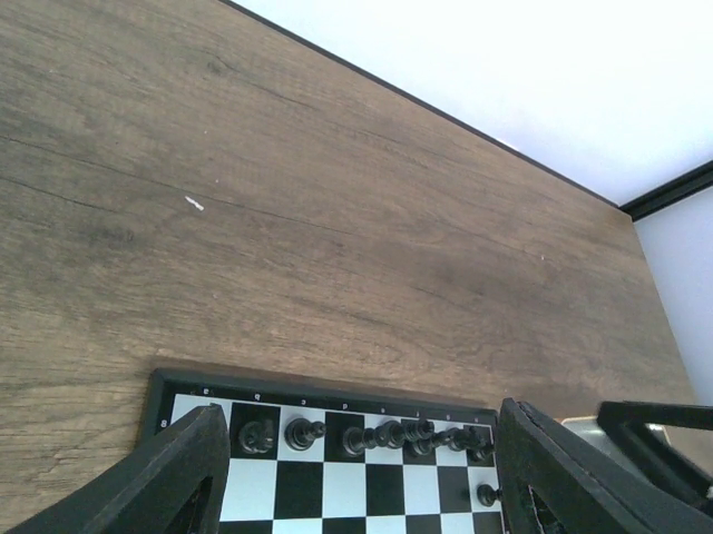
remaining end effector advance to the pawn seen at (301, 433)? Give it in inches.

For the fingertips to be even with the pawn seen at (301, 433), the arm must advance 5 in.

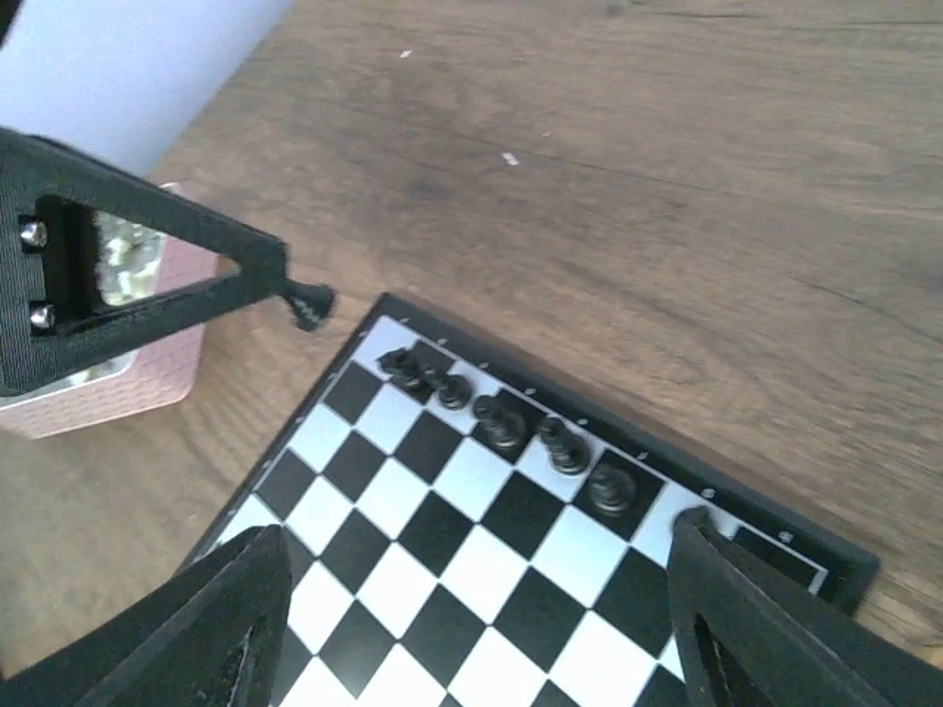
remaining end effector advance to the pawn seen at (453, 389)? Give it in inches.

For the fingertips to be even with the pawn seen at (453, 389), the arm must advance 7 in.

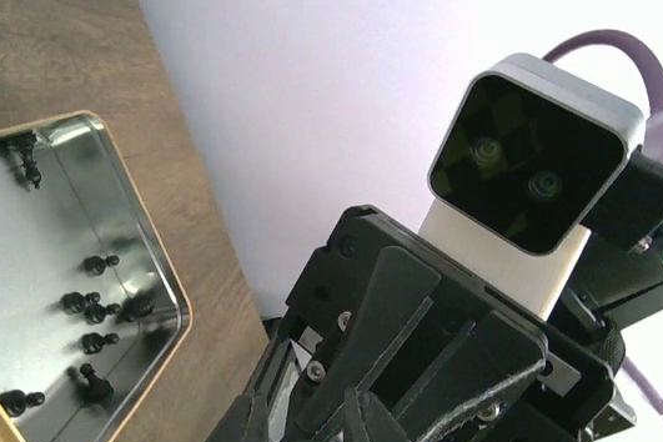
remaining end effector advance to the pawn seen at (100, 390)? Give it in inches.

For the fingertips to be even with the pawn seen at (100, 390), the arm must advance 8 in.

